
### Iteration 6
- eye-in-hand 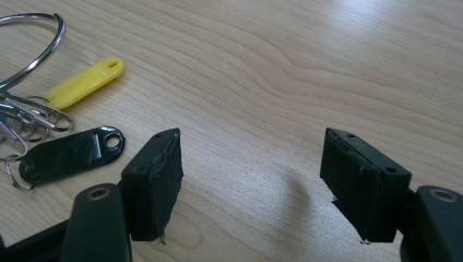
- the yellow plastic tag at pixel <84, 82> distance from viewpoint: 13.4 centimeters
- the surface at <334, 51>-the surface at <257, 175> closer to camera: the surface at <257, 175>
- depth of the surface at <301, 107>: 14.1 centimeters

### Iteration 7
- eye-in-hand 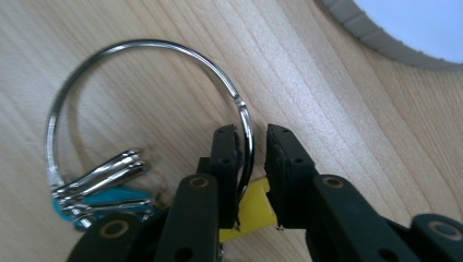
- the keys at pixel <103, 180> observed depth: 10.2 centimeters
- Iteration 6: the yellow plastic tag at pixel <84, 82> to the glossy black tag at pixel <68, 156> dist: 4.5 centimeters
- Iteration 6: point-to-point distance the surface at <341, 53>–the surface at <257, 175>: 10.8 centimeters

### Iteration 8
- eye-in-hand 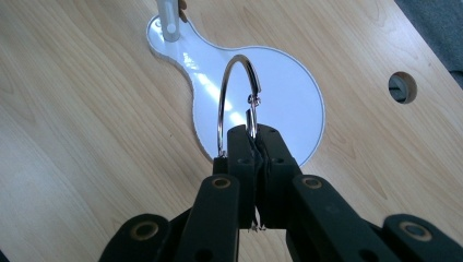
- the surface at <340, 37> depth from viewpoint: 34.0 centimeters
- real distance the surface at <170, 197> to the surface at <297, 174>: 22.6 centimeters
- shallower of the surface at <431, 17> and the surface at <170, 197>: the surface at <170, 197>

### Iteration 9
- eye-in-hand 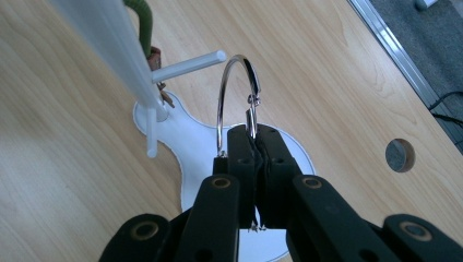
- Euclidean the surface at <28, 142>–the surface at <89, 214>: 10.5 centimeters
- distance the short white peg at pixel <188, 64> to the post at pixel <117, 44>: 5.2 centimeters
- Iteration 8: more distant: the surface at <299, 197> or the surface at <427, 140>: the surface at <427, 140>
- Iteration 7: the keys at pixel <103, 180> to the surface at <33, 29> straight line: 7.0 centimeters
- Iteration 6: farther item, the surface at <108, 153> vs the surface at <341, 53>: the surface at <341, 53>
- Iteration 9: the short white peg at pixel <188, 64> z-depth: 14.3 centimeters
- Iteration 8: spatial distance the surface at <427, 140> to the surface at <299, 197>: 38.5 centimeters
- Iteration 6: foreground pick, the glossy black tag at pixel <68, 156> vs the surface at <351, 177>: the surface at <351, 177>
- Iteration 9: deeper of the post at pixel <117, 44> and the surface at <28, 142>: the surface at <28, 142>
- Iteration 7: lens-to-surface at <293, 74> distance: 11.0 centimeters
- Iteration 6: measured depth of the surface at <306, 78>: 15.2 centimeters
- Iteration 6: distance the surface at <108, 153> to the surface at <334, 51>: 15.7 centimeters
